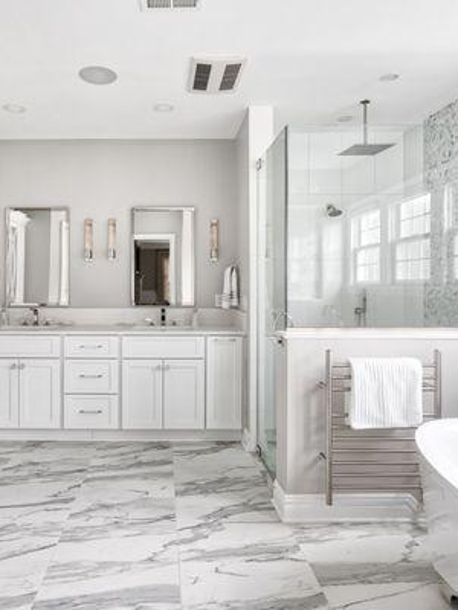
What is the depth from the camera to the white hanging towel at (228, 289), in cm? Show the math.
Edge pixels: (230, 265), (230, 308)
Physical size across the line of sight: about 36.7 cm
Size in pixels = 308 - 265 = 43 px
Focal length: about 500 px
Depth = focal length * physical size / size in pixels = 500 * 36.7 / 43 = 426.7 cm
